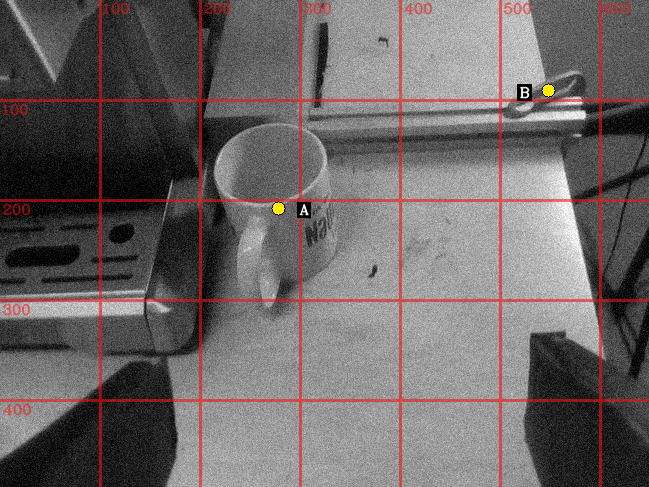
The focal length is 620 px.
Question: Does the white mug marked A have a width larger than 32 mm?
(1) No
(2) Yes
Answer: (2)

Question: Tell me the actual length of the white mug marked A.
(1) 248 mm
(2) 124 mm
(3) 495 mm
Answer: (2)

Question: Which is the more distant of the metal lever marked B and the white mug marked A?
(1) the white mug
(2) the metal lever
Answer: (2)

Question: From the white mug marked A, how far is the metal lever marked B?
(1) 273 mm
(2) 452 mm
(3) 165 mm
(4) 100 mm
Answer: (1)

